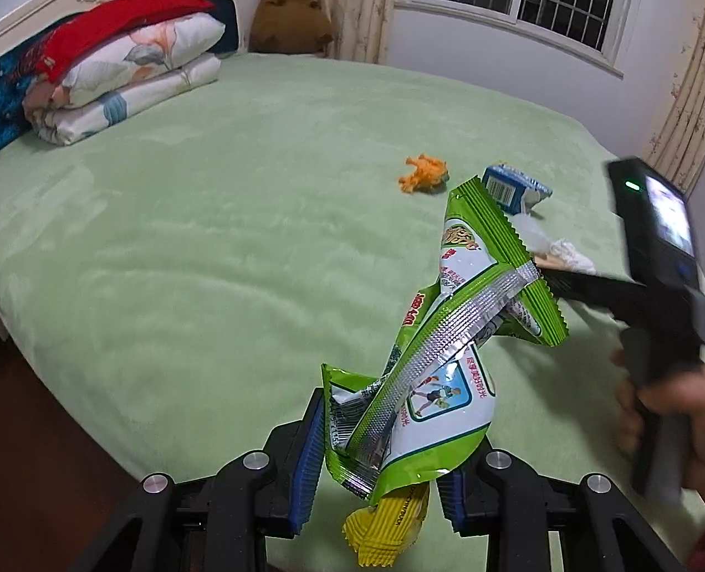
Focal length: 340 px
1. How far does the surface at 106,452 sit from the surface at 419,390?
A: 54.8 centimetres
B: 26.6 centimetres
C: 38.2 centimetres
B: 26.6 centimetres
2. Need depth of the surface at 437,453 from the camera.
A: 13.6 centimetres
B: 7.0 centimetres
B: 7.0 centimetres
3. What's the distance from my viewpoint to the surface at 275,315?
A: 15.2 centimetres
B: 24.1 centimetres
B: 24.1 centimetres
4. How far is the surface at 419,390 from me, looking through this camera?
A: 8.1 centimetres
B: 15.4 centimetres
A: 8.1 centimetres
